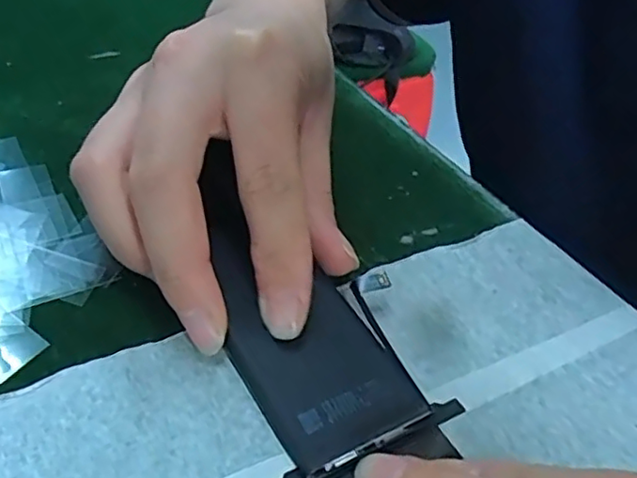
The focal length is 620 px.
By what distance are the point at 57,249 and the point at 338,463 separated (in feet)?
0.334

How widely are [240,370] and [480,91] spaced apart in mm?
176

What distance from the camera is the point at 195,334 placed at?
16.3cm

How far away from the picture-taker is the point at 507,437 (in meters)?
0.171

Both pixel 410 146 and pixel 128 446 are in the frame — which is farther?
pixel 410 146

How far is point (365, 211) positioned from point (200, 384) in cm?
9.3

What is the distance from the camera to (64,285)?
0.568 ft

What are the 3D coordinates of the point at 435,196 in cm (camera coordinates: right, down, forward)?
(4.2, -1.6, 24.2)

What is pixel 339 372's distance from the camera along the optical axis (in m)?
0.168

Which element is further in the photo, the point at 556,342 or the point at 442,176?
the point at 442,176

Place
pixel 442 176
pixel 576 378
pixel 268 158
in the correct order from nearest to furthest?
pixel 268 158, pixel 576 378, pixel 442 176

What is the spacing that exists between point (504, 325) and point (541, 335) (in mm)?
11

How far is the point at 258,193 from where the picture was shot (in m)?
0.169

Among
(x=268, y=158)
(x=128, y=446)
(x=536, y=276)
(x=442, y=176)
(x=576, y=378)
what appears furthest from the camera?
(x=442, y=176)

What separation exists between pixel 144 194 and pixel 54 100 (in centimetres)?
11.3

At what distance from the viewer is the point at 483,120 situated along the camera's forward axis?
290 millimetres

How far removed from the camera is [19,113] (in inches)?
9.00

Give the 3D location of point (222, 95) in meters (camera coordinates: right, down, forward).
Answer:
(-0.027, -0.040, 0.169)

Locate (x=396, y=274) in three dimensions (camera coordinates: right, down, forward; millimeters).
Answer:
(24, 11, 205)

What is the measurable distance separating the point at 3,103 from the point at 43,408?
0.141m

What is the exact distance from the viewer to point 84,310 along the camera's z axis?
0.558 ft

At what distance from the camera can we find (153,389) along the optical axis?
0.514 ft

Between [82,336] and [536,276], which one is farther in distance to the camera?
[536,276]
